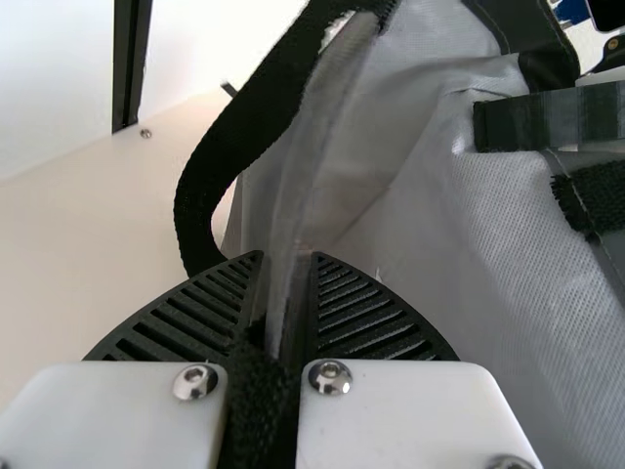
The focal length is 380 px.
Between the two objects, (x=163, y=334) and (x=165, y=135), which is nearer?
(x=163, y=334)

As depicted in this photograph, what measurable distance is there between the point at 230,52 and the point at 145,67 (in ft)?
0.478

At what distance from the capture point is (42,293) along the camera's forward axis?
0.373 metres

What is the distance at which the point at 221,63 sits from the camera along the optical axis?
1.777 ft

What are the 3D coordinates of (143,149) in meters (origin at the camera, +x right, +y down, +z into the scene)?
(-0.218, -0.101, 0.488)

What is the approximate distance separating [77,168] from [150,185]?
0.081 meters

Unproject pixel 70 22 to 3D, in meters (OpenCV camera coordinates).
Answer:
(-0.205, -0.174, 0.319)

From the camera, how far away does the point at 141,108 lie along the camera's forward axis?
18.95 inches

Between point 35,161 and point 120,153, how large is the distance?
90 millimetres

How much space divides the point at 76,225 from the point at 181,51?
0.235 meters

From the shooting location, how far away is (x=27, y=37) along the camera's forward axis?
0.302 m

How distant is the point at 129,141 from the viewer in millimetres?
486

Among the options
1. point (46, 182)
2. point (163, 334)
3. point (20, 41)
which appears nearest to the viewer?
point (163, 334)

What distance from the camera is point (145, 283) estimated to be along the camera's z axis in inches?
16.53

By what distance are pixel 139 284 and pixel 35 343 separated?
10.4cm

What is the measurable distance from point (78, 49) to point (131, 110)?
124mm

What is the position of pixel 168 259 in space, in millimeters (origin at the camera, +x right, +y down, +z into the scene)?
(-168, 36, 443)

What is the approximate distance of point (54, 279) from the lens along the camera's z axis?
0.383 meters

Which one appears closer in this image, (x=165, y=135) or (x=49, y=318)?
(x=49, y=318)

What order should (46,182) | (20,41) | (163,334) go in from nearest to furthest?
1. (163,334)
2. (20,41)
3. (46,182)

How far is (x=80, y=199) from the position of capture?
16.85 inches

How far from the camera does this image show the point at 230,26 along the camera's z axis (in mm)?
489

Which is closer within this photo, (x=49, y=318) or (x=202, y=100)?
(x=49, y=318)
